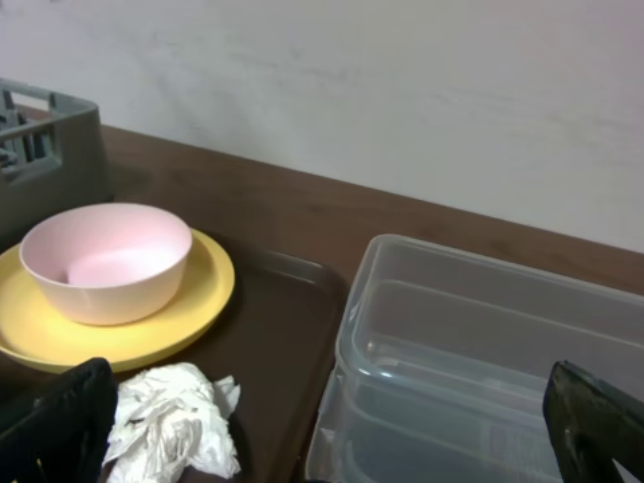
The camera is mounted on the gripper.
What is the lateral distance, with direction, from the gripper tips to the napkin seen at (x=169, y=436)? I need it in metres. left: 0.082 metres
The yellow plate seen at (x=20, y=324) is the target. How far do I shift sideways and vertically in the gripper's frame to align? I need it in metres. left: 0.215 metres / down: 0.109 metres
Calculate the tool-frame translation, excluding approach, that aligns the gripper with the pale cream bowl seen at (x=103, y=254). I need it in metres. left: 0.187 metres / down: 0.091 metres
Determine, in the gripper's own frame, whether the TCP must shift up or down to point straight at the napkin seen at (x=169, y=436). down
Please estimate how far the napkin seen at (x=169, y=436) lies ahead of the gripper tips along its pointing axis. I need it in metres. 0.091 metres
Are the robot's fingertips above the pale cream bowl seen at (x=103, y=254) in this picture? no
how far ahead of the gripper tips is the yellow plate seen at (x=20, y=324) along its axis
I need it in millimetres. 178 millimetres
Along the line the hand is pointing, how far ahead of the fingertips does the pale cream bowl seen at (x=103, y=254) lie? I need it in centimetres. 25.3 centimetres
